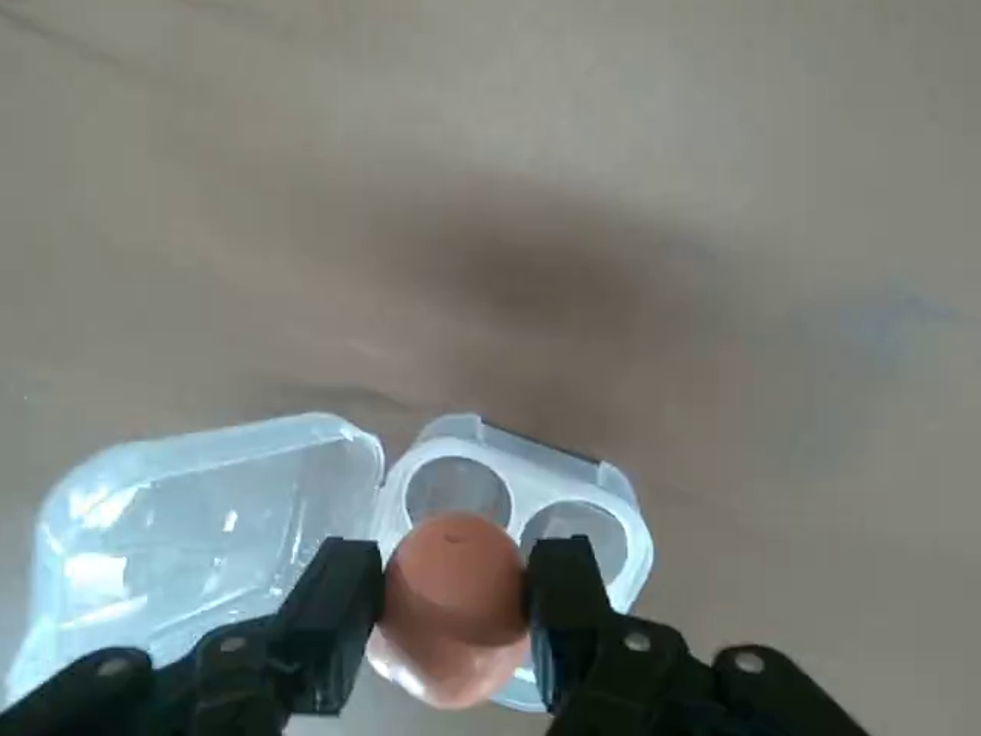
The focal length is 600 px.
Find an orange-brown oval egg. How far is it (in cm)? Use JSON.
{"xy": [454, 600], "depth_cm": 12.6}
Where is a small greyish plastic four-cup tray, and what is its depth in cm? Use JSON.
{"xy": [520, 488], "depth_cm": 21.5}
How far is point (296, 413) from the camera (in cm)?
25.0
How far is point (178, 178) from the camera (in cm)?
22.5
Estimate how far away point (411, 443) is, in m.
0.248
